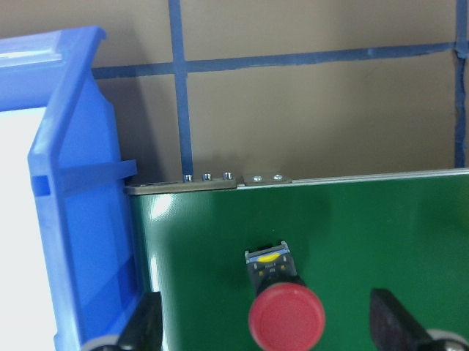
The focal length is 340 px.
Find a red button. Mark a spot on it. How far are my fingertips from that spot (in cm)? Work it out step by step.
Where the fingertips would meet: pixel (262, 298), depth: about 16.0 cm
Red button: pixel (287, 318), depth: about 19.1 cm
Ahead = object depth - fingertip depth = 19.1 - 16.0 = 3.1 cm
Right of the fingertips: about 1.6 cm
Down from the fingertips: about 2.2 cm
Straight-line distance = sqrt(ahead^2 + right^2 + down^2) = sqrt(3.1^2 + 1.6^2 + 2.2^2) = 4.1 cm
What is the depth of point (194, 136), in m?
0.303
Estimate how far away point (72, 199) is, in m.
0.189
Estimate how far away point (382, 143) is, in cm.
30.2
